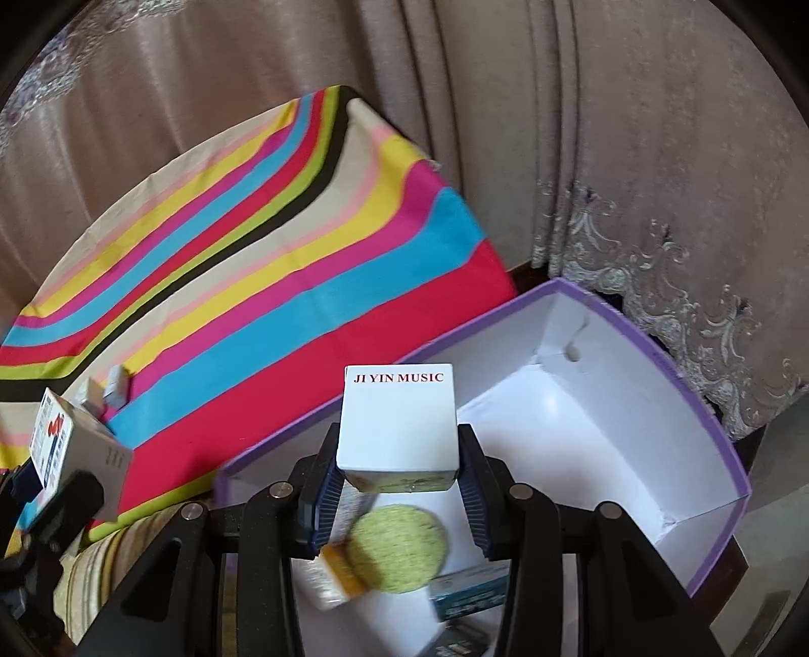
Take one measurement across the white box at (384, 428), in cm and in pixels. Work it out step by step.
True size ≈ 4.0 cm
Opposite edges: (340, 429), (456, 427)
Size in pixels = √((456 - 340)² + (429 - 427)²) = 116 px
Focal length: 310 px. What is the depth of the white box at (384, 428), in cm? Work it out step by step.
Depth = focal length · true size / size in pixels = 310 · 4.0 / 116 = 10.7 cm
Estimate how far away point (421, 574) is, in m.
0.200
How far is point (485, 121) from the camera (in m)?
0.567
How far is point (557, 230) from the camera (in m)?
0.822
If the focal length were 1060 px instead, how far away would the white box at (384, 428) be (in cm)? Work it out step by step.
Depth = focal length · true size / size in pixels = 1060 · 4.0 / 116 = 36.6 cm
